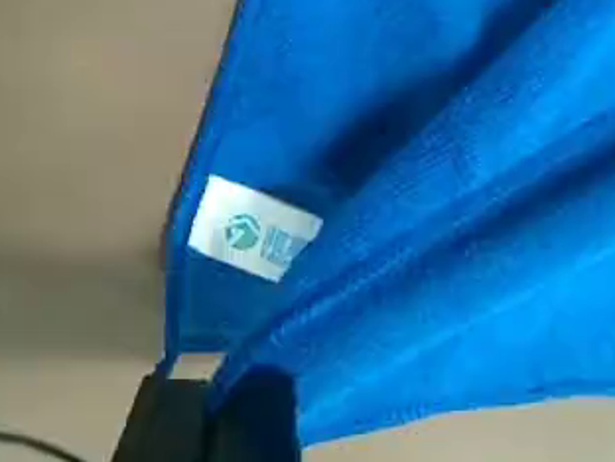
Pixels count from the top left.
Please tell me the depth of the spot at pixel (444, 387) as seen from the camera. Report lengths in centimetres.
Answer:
26.9 centimetres.
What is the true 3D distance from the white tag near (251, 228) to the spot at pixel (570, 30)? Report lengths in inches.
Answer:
4.1 inches.
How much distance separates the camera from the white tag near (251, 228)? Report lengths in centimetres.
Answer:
21.3 centimetres.
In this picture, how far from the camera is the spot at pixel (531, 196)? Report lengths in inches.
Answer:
9.0 inches.
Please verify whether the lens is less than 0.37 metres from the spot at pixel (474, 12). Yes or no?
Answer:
Yes.
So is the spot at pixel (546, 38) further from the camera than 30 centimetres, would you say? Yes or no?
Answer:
No.
